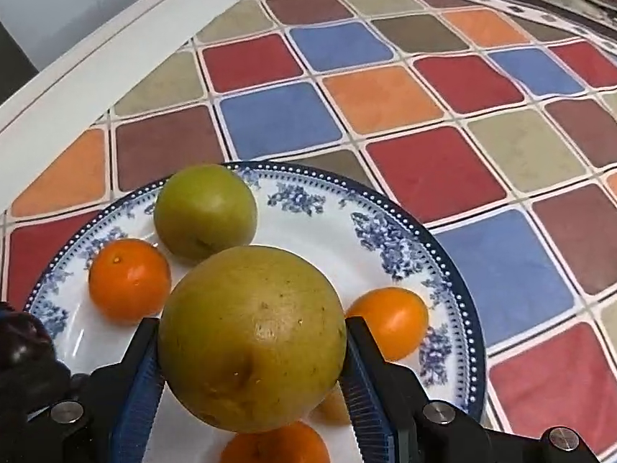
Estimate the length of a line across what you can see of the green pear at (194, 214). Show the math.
Actual span: about 4.7 cm
Edges: (155, 230), (252, 192)
Span in pixels = sqrt((252 - 155)^2 + (230 - 192)^2) = 104 px
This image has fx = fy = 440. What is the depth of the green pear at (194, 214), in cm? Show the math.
Depth = focal length * actual span / span in pixels = 440 * 4.7 / 104 = 19.9 cm
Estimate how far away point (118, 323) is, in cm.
20.2
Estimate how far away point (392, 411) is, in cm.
7.6
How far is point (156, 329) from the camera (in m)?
0.109
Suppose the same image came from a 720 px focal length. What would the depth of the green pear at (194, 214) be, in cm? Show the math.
Depth = focal length * actual span / span in pixels = 720 * 4.7 / 104 = 32.5 cm
